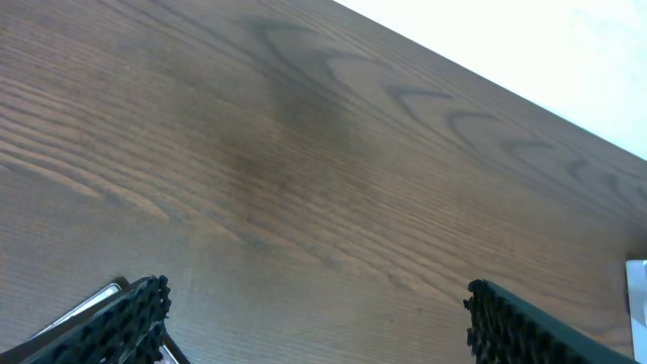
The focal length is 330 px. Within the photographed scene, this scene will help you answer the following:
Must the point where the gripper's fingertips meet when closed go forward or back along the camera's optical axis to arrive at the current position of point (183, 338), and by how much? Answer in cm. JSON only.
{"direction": "forward", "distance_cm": 19.9}

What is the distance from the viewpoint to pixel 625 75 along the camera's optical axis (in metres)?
0.459

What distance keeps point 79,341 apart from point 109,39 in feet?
1.234

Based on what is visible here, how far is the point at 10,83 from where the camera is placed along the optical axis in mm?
300

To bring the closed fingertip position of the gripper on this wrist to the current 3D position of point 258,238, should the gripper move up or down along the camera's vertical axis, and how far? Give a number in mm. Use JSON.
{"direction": "down", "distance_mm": 24}

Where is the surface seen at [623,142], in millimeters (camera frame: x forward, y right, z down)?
(587, 537, -73)

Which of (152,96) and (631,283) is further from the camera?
(631,283)

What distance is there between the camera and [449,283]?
1.322 ft

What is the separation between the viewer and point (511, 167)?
1.614 ft

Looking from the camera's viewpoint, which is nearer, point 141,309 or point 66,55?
point 141,309

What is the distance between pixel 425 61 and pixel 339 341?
1.308 feet

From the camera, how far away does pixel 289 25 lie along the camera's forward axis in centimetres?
42.2

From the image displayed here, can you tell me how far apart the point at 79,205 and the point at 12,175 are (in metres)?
0.058

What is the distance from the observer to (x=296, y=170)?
1.226 ft

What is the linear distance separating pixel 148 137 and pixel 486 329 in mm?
339

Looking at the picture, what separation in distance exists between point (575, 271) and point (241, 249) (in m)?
0.485

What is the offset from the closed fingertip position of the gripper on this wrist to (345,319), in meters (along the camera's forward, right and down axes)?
(0.253, 0.021, 0.111)

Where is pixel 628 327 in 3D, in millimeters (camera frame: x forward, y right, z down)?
(488, 452, 216)

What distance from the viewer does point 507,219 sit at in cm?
46.3

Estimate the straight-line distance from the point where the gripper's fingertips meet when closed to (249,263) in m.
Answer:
0.252

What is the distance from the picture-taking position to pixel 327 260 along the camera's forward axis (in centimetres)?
35.8

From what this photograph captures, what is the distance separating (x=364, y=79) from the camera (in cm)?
44.0

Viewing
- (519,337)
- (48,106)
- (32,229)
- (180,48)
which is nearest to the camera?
(519,337)

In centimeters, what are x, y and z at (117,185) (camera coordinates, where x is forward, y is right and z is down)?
(30.8, -19.7, 0.3)

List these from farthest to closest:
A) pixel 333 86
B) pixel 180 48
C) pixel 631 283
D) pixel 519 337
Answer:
pixel 631 283 > pixel 333 86 > pixel 180 48 > pixel 519 337
